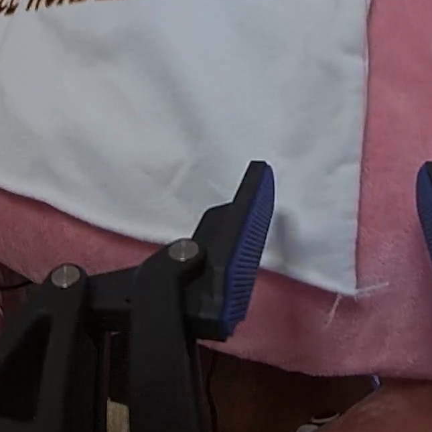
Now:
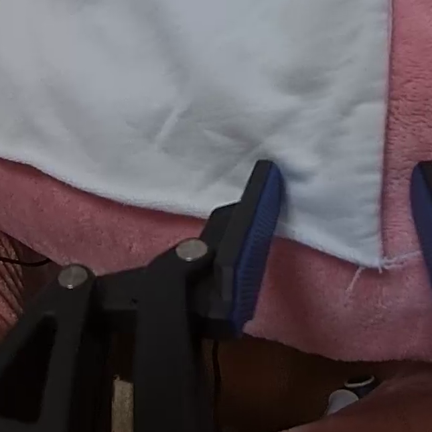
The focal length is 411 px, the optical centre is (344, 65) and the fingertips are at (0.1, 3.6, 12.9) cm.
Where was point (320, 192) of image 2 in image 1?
[305, 233]
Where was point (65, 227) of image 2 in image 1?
[70, 258]
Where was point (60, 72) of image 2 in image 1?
[76, 122]
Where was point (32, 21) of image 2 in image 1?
[42, 68]
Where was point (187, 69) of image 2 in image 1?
[198, 130]
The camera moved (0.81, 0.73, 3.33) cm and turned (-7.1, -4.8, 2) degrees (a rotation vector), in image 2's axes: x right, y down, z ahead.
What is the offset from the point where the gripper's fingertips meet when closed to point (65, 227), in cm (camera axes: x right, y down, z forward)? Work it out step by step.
In image 1: (70, 258)
Lens distortion: large, but it mostly cancels out here
Corrected for the turn = (70, 258) rotated by (7.1, 4.8, -2) degrees = (134, 199)
Parallax in x = 134 - 65 = 69 px
Pixels from centre = 134 - 344 = -210 px
Depth = (focal length * move right - pixels from centre * move ahead) / parallax = (411 * 0.81 - (-210) * 3.33) / 69 = (332.91 - (-699.3)) / 69 = 1032.21 / 69 = 15.0 cm
Right of the camera ≈ -13.2 cm
Down from the camera ≈ 7.7 cm
Offset = (right, down, depth) - fingertips = (-13.2, 7.7, 15.0) - (0.1, 3.6, 12.9) = (-13.3, 4.1, 2.1) cm
Is that point where the fingertips would close? no
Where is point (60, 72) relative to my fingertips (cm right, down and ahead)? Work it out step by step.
In image 1: (76, 122)
Lens distortion: large, but it mostly cancels out here
Corrected for the turn = (76, 122) rotated by (7.1, 4.8, -2) degrees = (126, 77)
Parallax in x = 126 - 60 = 66 px
Pixels from centre = 126 - 344 = -218 px
Depth = (focal length * move right - pixels from centre * move ahead) / parallax = (411 * 0.81 - (-218) * 3.33) / 66 = (332.91 - (-725.94)) / 66 = 1058.85 / 66 = 16.0 cm
Right of the camera ≈ -13.4 cm
Down from the camera ≈ 0.3 cm
Offset = (right, down, depth) - fingertips = (-13.4, 0.3, 16.0) - (0.1, 3.6, 12.9) = (-13.5, -3.3, 3.1) cm
Is that point where the fingertips would close? no
